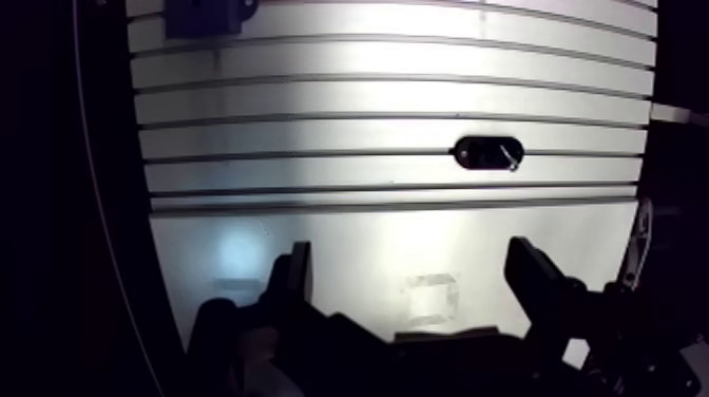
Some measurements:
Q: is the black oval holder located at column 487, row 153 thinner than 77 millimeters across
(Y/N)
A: Y
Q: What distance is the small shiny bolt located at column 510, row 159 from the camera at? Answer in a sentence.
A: It's about 515 millimeters away.
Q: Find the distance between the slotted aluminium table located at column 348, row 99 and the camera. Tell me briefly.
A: Approximately 504 millimeters.
